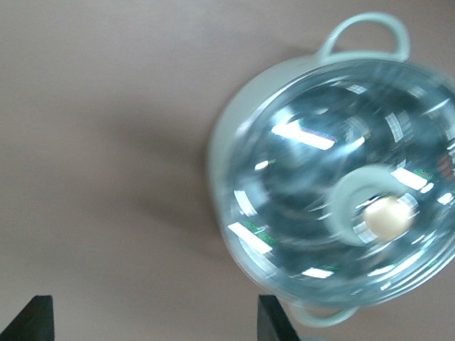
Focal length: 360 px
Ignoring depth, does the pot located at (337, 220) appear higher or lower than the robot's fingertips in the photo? higher
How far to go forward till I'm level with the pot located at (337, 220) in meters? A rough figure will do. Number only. 0.13
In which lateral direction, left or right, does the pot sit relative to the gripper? right
